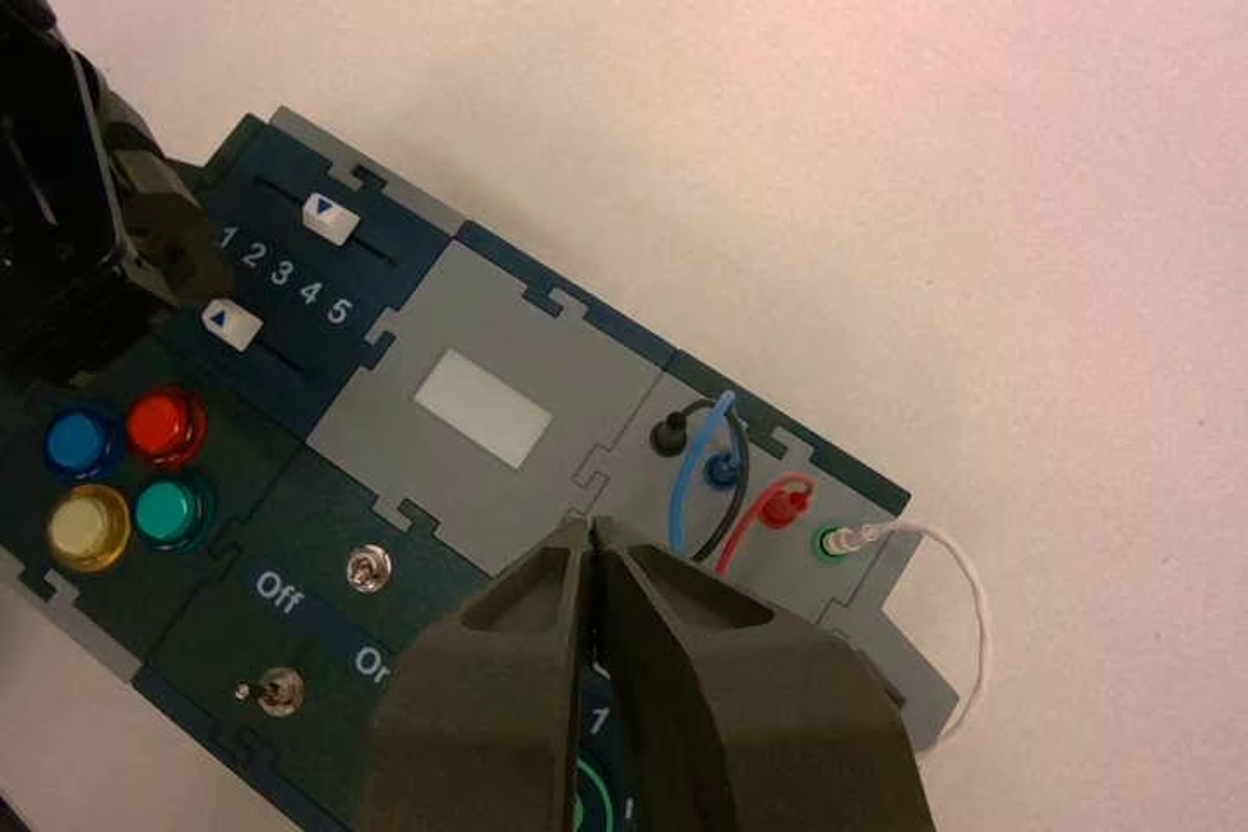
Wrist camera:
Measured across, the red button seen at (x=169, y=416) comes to 28 mm.
